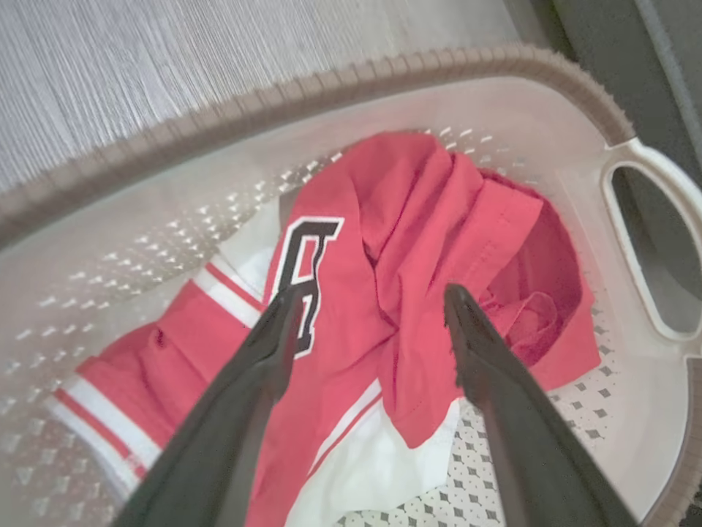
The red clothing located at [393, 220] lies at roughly 16.7 cm from the camera.
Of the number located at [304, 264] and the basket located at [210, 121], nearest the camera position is the basket.
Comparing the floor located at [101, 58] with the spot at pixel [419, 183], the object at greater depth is the floor located at [101, 58].
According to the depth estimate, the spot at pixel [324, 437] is 18.9 cm from the camera.
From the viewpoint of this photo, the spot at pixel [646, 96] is 24.3 cm away.
